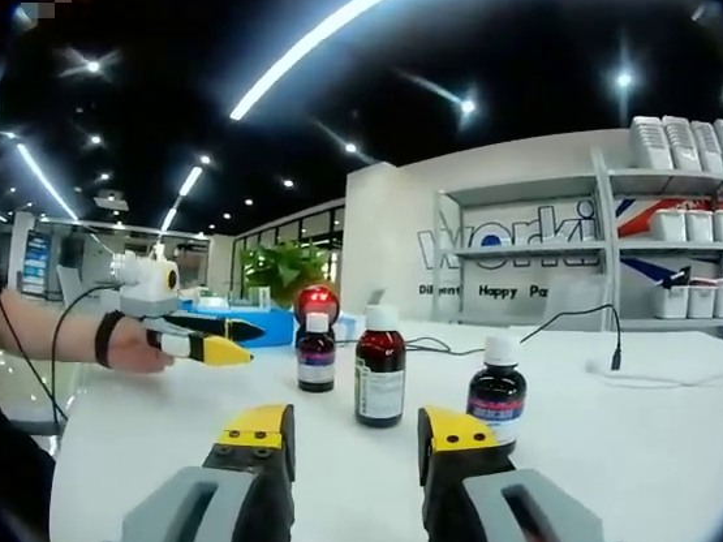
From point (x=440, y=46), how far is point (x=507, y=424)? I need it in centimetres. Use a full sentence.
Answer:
The estimated distance from point (x=507, y=424) to point (x=440, y=46) is 263.8 centimetres.
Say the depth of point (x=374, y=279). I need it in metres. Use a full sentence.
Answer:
Point (x=374, y=279) lies at roughly 3.160 metres from the camera.
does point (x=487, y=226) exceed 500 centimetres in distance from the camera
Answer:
No
